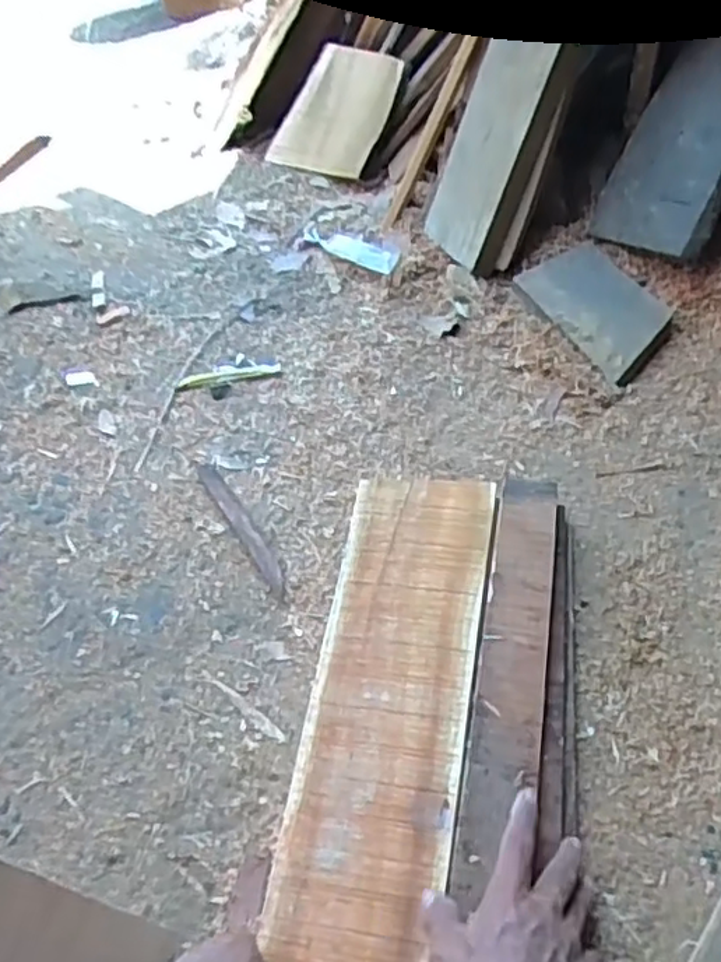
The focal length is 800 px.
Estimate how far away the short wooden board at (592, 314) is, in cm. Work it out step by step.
Opposite edges: (522, 271), (632, 378)
Actual size ≈ 20.1 cm
Size in pixels = √((632 - 522)² + (378 - 271)²) = 153 px
Depth = focal length × actual size / size in pixels = 800 × 20.1 / 153 = 105.1 cm
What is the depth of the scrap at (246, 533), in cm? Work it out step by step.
Opposite edges: (199, 463), (285, 597)
Actual size ≈ 17.0 cm
Size in pixels = √((285 - 199)² + (597 - 463)²) = 159 px
Depth = focal length × actual size / size in pixels = 800 × 17.0 / 159 = 85.5 cm
